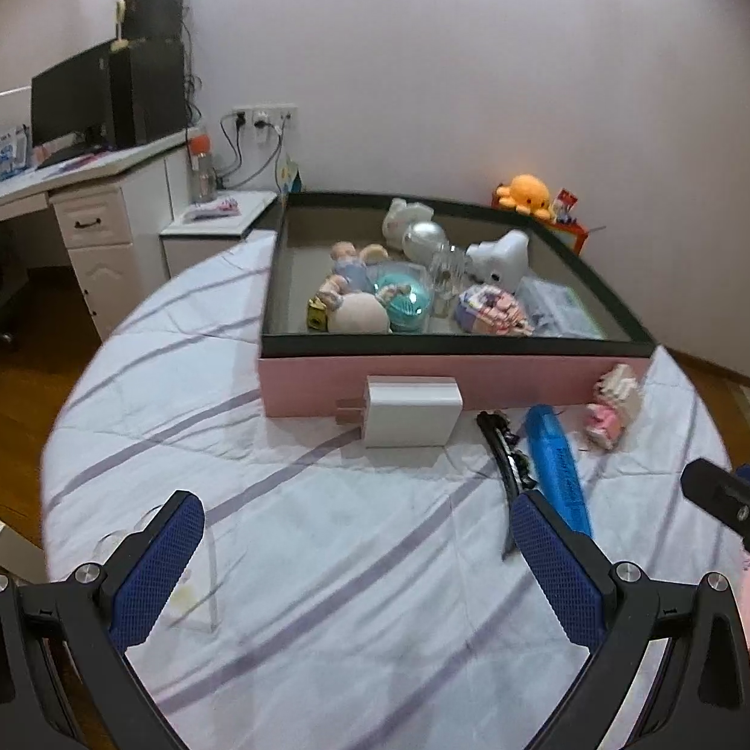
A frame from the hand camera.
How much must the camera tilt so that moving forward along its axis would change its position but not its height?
44°.
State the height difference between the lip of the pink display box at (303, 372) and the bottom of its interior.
5.1 cm.
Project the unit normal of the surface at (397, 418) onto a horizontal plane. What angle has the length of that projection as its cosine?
7°.
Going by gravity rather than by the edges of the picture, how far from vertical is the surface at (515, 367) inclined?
3°.
